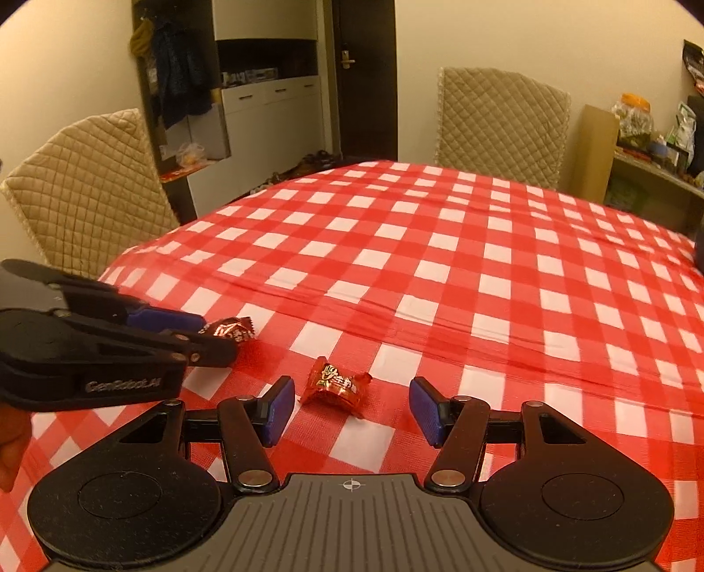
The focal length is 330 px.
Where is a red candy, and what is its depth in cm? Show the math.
Pixel: (343, 392)
Opposite edges: (308, 379), (365, 393)
Span in pixels = √((365 - 308)² + (393 - 379)²) = 59 px
Physical span ≈ 3.3 cm
Depth = focal length · physical span / span in pixels = 330 · 3.3 / 59 = 18.5 cm
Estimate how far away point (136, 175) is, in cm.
69.0
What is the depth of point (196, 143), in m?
1.89
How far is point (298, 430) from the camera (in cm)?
16.5
